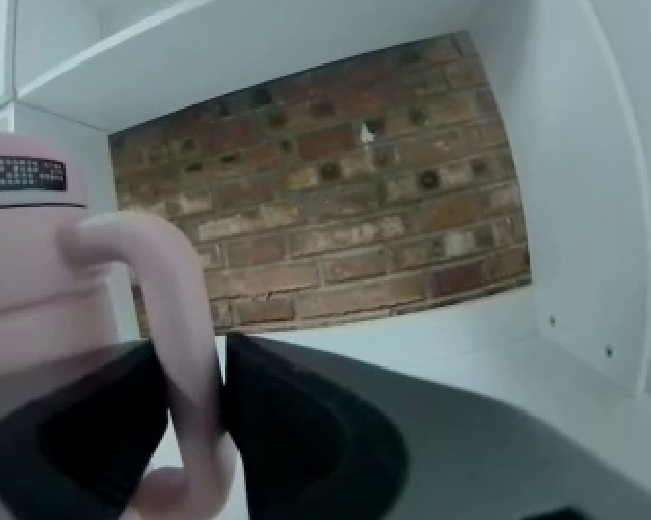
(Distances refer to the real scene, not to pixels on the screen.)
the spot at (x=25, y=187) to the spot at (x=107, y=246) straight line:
3.3 cm
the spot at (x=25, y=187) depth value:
6.1 cm
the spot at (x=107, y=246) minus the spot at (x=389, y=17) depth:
-27.8 cm
